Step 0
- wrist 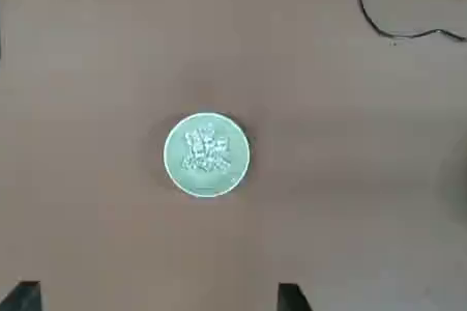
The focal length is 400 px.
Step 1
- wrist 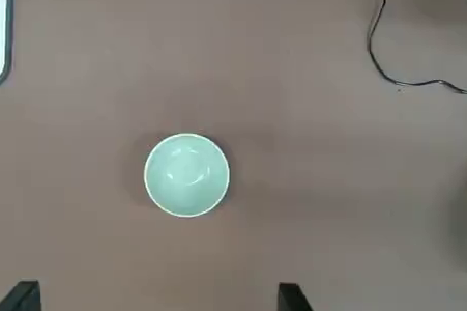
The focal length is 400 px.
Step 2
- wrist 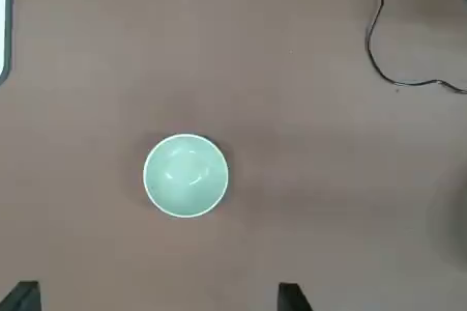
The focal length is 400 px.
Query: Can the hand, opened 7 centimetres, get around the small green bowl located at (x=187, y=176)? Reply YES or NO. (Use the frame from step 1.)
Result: NO.
